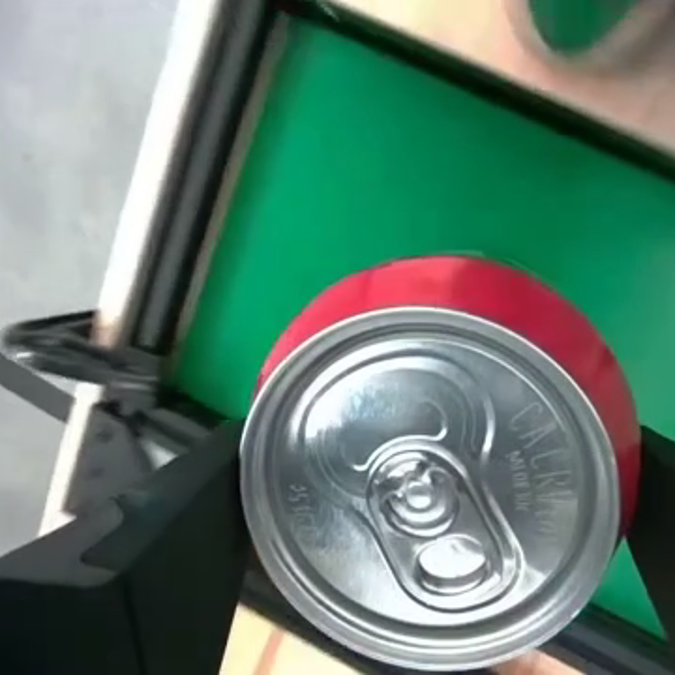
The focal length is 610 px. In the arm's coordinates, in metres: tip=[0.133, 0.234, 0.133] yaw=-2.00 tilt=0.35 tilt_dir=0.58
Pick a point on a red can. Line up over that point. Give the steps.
Red can: at (432, 490)
Going straight down, the gripper lands at: (438, 449)
Error right in the picture ≈ 0.004 m
Error up in the picture ≈ 0.002 m
Picture right, in the arm's axes = (cos(yaw), sin(yaw)) = (cos(-2.00), sin(-2.00)) = (-0.416, -0.909)
Picture up, in the arm's axes = (-sin(yaw), cos(yaw)) = (0.909, -0.416)
Move = error right · picture right + error up · picture up = 0.004 · (-0.416, -0.909) + 0.002 · (0.909, -0.416) = (0.000, -0.004) m
Goal = tip + move = (0.133, 0.234) + (0.000, -0.004) = (0.133, 0.230) m
Length of the move = √(0.000² + (-0.004)²) = 0.004 m
Lined up before the move (within 0.02 m)? 0.004 < 0.02, so yes
